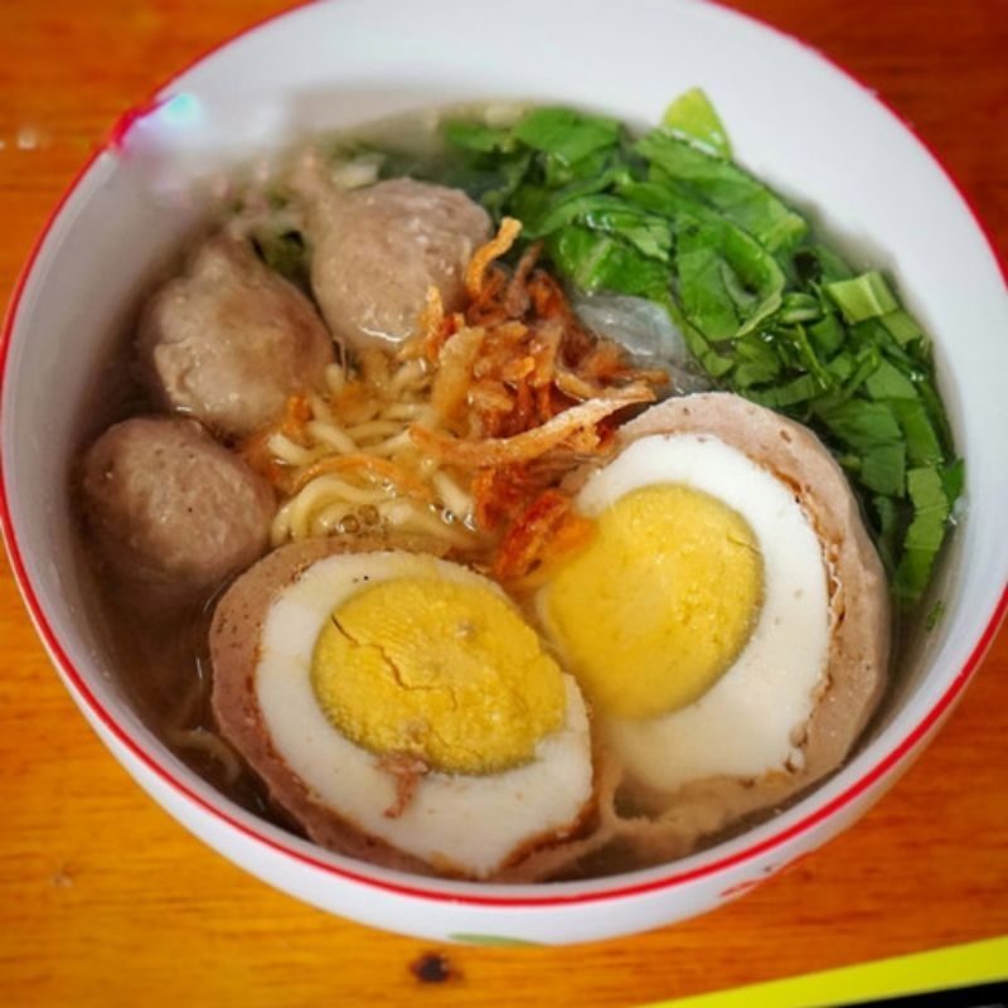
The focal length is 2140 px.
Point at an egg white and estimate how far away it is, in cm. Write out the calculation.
Location: (775, 643)
Edge pixels: (720, 439), (742, 776)
Size in pixels = √((742 - 720)² + (776 - 439)²) = 338 px
Physical size ≈ 4.7 cm
Depth = focal length × physical size / size in pixels = 2140 × 4.7 / 338 = 29.8 cm
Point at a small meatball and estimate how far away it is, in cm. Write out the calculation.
Location: (231, 340)
Edge pixels: (160, 290), (321, 388)
Size in pixels = √((321 - 160)² + (388 - 290)²) = 188 px
Physical size ≈ 2.8 cm
Depth = focal length × physical size / size in pixels = 2140 × 2.8 / 188 = 31.9 cm
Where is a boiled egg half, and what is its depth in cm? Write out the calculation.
Location: (693, 611)
Edge pixels: (668, 435), (716, 775)
Size in pixels = √((716 - 668)² + (775 - 435)²) = 343 px
Physical size ≈ 4.8 cm
Depth = focal length × physical size / size in pixels = 2140 × 4.8 / 343 = 29.9 cm
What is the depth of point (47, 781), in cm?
30.6
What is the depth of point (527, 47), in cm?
34.4
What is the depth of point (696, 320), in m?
0.331
